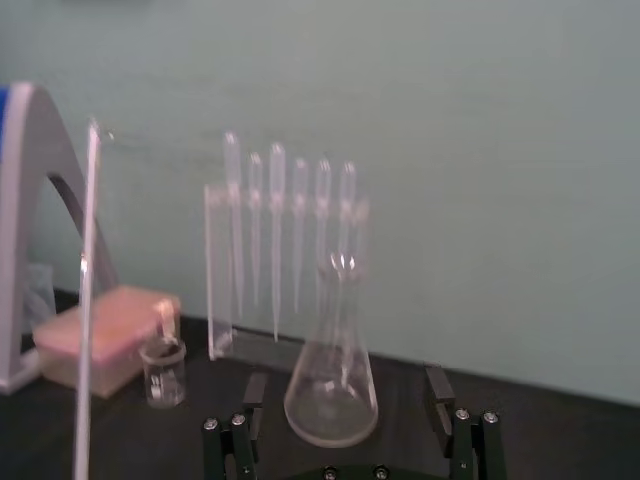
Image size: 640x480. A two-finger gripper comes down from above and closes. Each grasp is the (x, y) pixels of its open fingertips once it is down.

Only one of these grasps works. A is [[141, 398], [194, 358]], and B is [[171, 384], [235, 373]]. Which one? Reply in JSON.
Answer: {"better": "A", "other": "finger_hits_object"}

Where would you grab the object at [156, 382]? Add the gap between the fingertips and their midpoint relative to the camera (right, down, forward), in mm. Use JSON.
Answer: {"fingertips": [[131, 382], [197, 369]], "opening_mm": 59, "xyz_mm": [-151, 124, 375]}

